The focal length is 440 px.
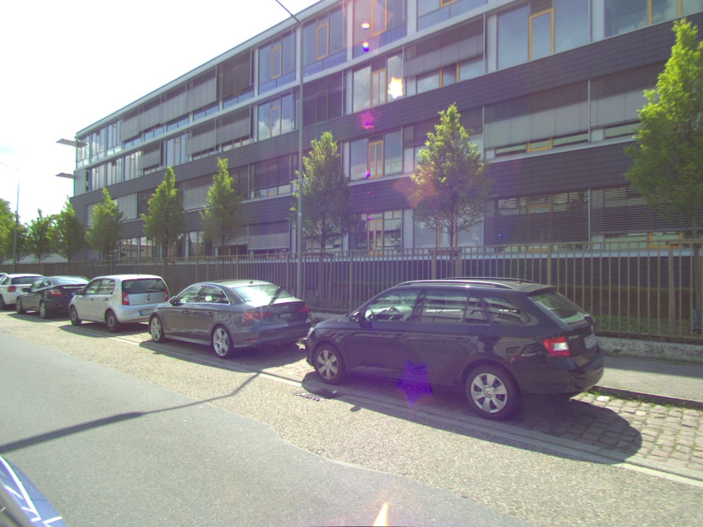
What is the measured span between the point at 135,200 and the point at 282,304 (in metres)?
35.6

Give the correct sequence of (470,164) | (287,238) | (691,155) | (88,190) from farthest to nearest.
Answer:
1. (88,190)
2. (287,238)
3. (470,164)
4. (691,155)

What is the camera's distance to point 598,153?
15.0m

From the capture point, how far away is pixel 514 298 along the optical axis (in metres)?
4.59

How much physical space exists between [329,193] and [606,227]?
31.6 feet

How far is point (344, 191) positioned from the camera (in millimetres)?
14477

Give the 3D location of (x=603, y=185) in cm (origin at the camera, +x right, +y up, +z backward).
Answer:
(887, 267, -1513)

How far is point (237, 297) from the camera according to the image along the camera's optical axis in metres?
8.10

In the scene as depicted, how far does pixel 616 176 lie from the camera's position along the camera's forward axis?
1462 centimetres

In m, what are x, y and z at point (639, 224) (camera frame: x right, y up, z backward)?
(9.61, 1.28, -14.29)

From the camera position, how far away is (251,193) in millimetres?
28328

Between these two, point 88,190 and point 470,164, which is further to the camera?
point 88,190

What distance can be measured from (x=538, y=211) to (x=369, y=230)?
8398 mm

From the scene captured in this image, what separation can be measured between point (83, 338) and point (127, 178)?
34165mm

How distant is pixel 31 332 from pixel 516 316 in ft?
36.9

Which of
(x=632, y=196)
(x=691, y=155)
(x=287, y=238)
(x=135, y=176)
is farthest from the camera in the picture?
(x=135, y=176)

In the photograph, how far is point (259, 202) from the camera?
89.4 feet

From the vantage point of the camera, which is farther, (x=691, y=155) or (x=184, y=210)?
(x=184, y=210)

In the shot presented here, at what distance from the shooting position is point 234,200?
58.0 ft

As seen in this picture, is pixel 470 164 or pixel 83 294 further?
pixel 83 294

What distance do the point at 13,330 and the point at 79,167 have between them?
1729 inches

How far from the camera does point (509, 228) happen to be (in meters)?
17.1

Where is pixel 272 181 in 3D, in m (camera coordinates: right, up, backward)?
(-4.78, 4.86, -26.83)
